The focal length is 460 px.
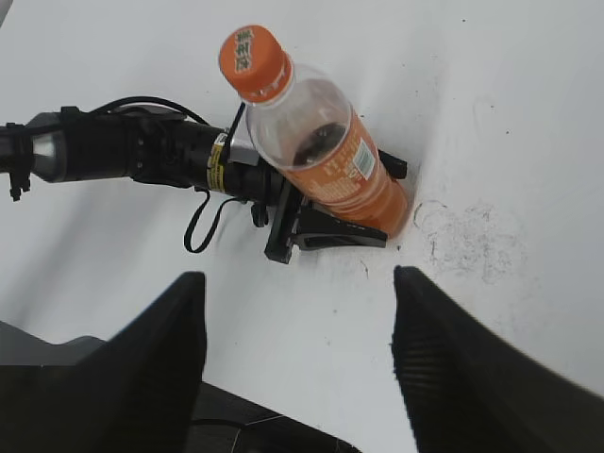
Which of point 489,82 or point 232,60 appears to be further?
point 489,82

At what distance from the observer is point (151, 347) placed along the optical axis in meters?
0.082

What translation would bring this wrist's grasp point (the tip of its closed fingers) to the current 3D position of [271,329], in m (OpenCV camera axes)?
(-0.029, 0.085, 0.301)

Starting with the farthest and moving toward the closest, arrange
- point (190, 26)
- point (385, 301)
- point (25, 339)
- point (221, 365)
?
point (190, 26) > point (25, 339) > point (221, 365) > point (385, 301)

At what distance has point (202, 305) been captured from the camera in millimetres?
114

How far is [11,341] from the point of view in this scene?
533 mm

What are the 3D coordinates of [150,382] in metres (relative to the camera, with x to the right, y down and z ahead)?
(-0.026, 0.030, 0.079)

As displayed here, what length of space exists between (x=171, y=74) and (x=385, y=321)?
15.70 inches

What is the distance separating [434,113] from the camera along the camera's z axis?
0.422 m

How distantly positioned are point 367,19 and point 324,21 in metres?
0.050

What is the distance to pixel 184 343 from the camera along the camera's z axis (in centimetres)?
9.9

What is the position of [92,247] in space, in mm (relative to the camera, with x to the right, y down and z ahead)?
(-248, 45, 544)

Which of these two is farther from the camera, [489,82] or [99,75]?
[99,75]

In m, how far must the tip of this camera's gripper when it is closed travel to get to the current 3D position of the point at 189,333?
0.031

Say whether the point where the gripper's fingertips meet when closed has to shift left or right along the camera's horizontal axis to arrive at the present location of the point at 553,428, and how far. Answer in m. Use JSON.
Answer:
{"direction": "right", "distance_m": 0.032}

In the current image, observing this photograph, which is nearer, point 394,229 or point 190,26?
point 394,229

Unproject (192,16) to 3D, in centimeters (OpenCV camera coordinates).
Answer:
(-14.1, -24.4, 59.2)

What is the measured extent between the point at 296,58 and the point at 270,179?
0.191 metres

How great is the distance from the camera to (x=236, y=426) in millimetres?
411

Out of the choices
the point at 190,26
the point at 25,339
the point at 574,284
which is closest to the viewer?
the point at 574,284

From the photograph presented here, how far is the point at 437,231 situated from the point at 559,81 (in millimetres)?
159

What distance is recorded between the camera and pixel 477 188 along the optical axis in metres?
0.387

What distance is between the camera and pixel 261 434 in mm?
401

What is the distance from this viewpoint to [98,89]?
626 mm

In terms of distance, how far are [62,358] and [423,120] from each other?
0.440 metres

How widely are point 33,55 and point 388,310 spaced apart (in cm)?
66.6

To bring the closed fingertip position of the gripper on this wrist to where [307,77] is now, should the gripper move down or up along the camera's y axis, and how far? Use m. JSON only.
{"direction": "up", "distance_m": 0.093}
